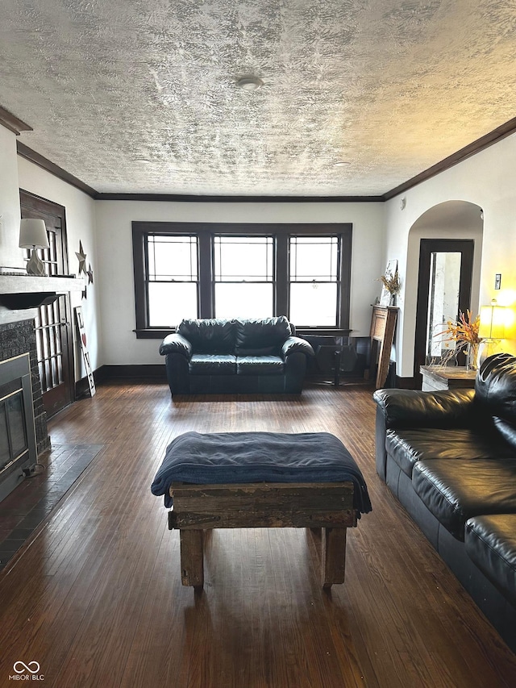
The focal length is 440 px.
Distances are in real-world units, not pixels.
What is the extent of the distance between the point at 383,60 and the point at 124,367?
570 cm

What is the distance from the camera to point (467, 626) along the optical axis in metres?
1.90

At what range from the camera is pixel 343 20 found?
2.15m

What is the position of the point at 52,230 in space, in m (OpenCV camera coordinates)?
(-2.37, -1.31, 5.11)

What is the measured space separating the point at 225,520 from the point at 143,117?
9.88 ft

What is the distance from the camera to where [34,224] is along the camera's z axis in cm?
361

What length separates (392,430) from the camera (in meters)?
3.09

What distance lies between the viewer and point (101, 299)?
689 centimetres

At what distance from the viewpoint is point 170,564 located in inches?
92.2

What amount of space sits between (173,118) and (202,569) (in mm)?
3149

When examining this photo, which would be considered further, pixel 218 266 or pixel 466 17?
pixel 218 266

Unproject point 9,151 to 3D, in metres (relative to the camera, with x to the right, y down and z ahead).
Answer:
(-2.05, -1.58, 3.65)

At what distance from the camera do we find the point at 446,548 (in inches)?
90.1

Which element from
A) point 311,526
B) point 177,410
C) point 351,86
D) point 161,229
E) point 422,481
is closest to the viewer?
point 311,526

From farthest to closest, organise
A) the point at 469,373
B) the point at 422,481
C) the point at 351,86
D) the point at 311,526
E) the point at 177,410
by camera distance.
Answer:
the point at 177,410 → the point at 469,373 → the point at 351,86 → the point at 422,481 → the point at 311,526

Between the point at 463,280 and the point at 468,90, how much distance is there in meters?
3.37

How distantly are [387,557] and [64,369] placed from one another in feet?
14.2

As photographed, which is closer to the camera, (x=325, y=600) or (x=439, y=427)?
(x=325, y=600)

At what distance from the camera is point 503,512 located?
78.0 inches

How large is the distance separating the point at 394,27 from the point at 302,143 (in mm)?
1981

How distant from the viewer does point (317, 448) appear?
2.27 metres

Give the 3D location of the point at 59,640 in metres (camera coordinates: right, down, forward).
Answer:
(-0.82, 1.22, 1.82)
